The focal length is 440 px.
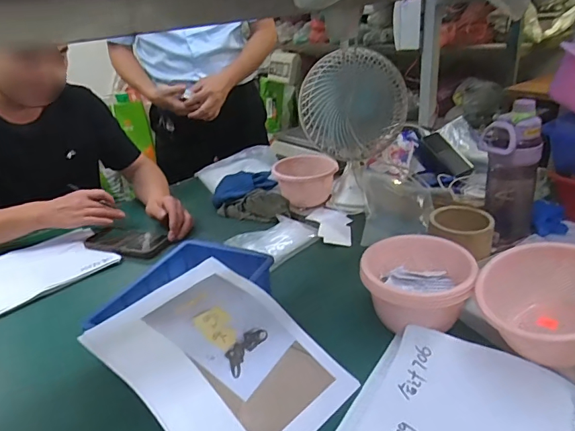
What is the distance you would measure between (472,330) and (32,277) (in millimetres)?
768

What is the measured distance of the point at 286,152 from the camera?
125.1 centimetres

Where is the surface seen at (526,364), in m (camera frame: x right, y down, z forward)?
(0.280, 0.175, 0.512)

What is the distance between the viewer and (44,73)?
927 millimetres

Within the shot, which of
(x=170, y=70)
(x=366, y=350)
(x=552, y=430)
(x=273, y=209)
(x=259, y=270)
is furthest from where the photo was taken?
(x=170, y=70)

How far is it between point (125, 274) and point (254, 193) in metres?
0.335

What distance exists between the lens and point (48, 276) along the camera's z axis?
821 mm

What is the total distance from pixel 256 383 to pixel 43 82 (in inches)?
31.74

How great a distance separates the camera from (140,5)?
30.7cm

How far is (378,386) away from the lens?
53.6 cm

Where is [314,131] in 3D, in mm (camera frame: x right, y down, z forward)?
(55, -171, 883)

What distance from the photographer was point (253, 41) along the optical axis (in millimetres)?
1328

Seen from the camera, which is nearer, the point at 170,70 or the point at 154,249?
the point at 154,249

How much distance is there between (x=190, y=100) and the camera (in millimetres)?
1215

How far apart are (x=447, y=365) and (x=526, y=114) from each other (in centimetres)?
41.7

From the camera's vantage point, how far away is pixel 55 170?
1.027 m

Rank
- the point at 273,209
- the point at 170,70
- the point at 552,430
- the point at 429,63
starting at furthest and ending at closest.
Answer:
the point at 170,70 > the point at 429,63 > the point at 273,209 > the point at 552,430

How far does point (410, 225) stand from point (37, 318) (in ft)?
2.318

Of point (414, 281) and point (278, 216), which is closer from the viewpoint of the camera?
point (414, 281)

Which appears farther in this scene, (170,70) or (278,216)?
(170,70)

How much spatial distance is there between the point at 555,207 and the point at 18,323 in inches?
39.07

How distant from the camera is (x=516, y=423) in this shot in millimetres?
475

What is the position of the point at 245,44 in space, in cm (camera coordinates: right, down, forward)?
(-12.6, -51.3, 131.0)
